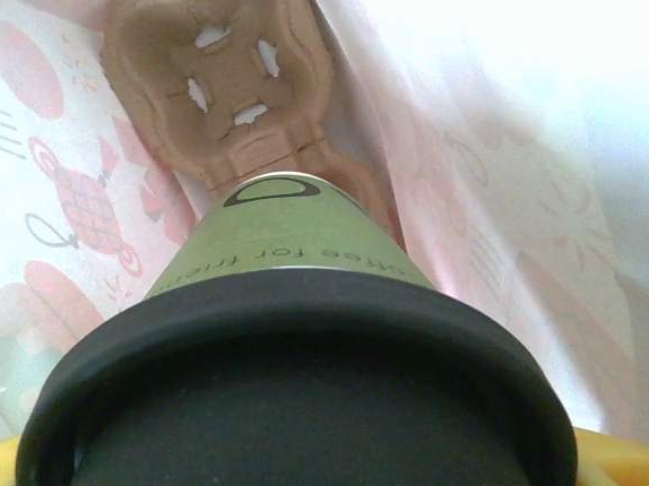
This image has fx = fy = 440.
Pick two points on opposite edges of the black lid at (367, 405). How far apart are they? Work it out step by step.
Real span ≈ 7.0 cm
Opposite edges: (36, 405), (560, 405)
Span in the image = 560 - 36 = 524 px
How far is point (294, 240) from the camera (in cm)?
7.5
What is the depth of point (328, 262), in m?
0.07
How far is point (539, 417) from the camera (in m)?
0.06
